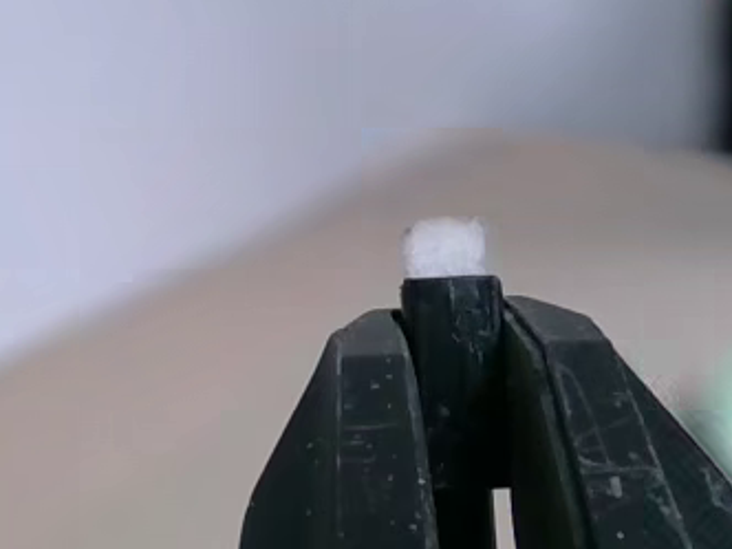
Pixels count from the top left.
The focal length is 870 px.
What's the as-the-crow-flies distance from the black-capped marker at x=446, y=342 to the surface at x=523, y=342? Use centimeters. 0.9 centimeters
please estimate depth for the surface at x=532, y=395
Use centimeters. 8.1 centimeters
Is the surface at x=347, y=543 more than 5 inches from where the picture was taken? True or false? False
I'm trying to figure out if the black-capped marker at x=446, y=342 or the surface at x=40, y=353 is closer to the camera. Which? The black-capped marker at x=446, y=342
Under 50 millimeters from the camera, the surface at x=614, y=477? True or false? False
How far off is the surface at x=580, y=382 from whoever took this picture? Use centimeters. 7.8 centimeters
